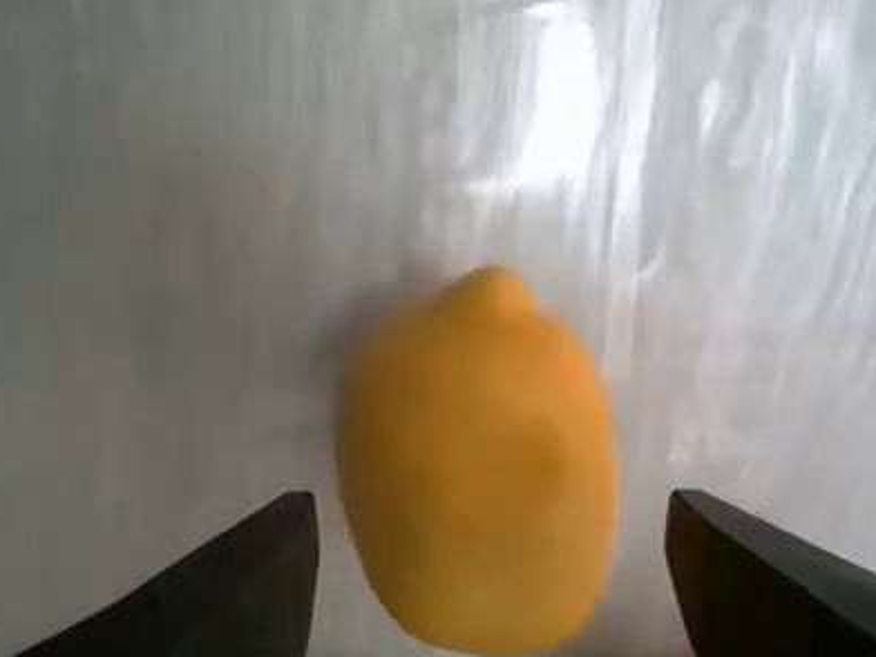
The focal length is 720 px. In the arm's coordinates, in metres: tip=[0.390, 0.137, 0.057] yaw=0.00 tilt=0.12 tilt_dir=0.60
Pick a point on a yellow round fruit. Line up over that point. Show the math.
Yellow round fruit: at (477, 430)
Spot straight below the gripper: (474, 478)
Error right in the picture ≈ 0.000 m
Error up in the picture ≈ 0.008 m
Picture right, in the arm's axes = (cos(yaw), sin(yaw)) = (cos(0.00), sin(0.00)) = (1.000, 0.000)
Picture up, in the arm's axes = (-sin(yaw), cos(yaw)) = (0.000, 1.000)
Move = error right × picture right + error up × picture up = 0.000 × (1.000, 0.000) + 0.008 × (0.000, 1.000) = (0.000, 0.008) m
Goal = tip + move = (0.390, 0.137) + (0.000, 0.008) = (0.390, 0.145) m
Length of the move = √(0.000² + 0.008²) = 0.008 m
Already lined up (within 0.02 m)? 0.008 < 0.02, so yes
